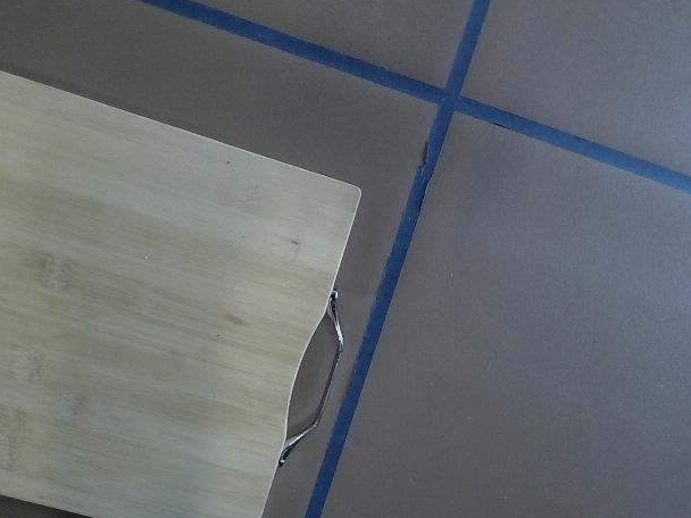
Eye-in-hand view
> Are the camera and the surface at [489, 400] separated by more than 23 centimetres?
Yes
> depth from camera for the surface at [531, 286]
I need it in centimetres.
34.8 centimetres
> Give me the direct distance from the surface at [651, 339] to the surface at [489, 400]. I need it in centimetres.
12.0 centimetres
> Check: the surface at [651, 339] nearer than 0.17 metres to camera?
No
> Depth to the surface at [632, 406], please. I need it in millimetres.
360 millimetres
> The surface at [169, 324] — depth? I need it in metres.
0.316 metres
